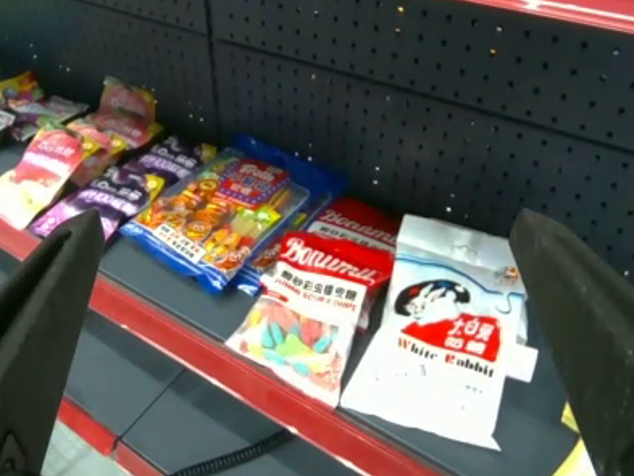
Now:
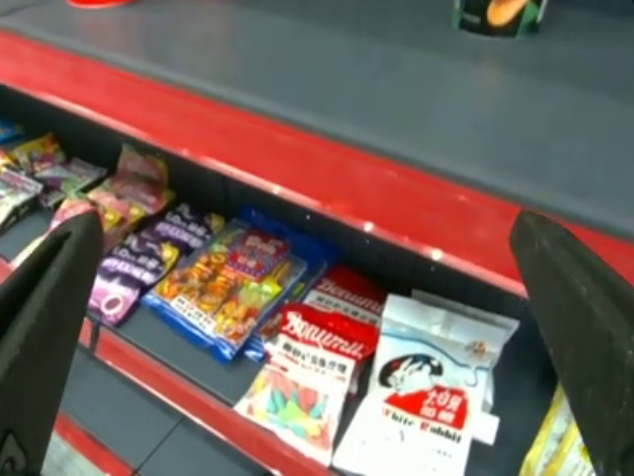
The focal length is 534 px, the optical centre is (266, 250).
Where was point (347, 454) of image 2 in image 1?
[357, 392]
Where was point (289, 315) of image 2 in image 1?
[289, 242]
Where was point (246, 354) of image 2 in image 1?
[239, 287]
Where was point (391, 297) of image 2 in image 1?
[407, 218]
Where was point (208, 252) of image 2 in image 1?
[197, 179]
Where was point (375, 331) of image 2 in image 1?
[389, 256]
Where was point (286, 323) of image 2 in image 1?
[285, 250]
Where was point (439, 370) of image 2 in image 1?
[466, 297]
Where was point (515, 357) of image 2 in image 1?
hidden
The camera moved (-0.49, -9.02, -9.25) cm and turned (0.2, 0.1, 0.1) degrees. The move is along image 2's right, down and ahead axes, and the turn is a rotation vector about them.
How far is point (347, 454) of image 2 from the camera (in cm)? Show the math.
Same point in image 1: (357, 392)
Lens distortion: small
With the camera's turn undone = (357, 392) rotated by (-0.2, -0.1, -0.1) degrees = (356, 394)
Parallax in y = 394 − 454 = -60 px
Pixels from centre = 394 − 250 = 144 px
Depth = (focal length × move down − pixels from centre × move ahead) ÷ parallax = (534 × (-9.02) − 144 × (-9.25)) ÷ (-60) = (-4816.68 − (-1332)) ÷ (-60) = -3484.68 ÷ (-60) = 58.1 cm
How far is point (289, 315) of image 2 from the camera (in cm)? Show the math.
Same point in image 1: (289, 242)
Lens distortion: small
With the camera's turn undone = (289, 242) rotated by (-0.2, -0.1, -0.1) degrees = (288, 244)
Parallax in y = 244 − 315 = -71 px
Pixels from centre = 244 − 250 = -6 px
Depth = (focal length × move down − pixels from centre × move ahead) ÷ parallax = (534 × (-9.02) − (-6) × (-9.25)) ÷ (-71) = (-4816.68 − 55.5) ÷ (-71) = -4872.18 ÷ (-71) = 68.6 cm
